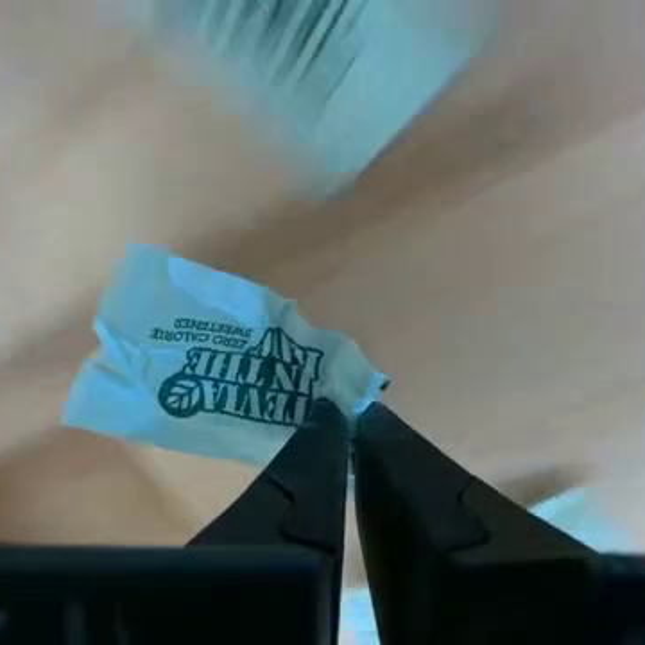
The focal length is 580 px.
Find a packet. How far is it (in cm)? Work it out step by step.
Position in the image: (206, 375)
Edge pixels: (96, 330), (352, 417)
Apparent span = sqrt((352 - 96)^2 + (417 - 330)^2) = 270 px
Actual span ≈ 5.1 cm
Distance = focal length * actual span / apparent span = 580 * 5.1 / 270 = 11.0 cm
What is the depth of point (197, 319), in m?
0.108
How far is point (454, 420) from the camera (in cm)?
10.9
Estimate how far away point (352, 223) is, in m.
0.098
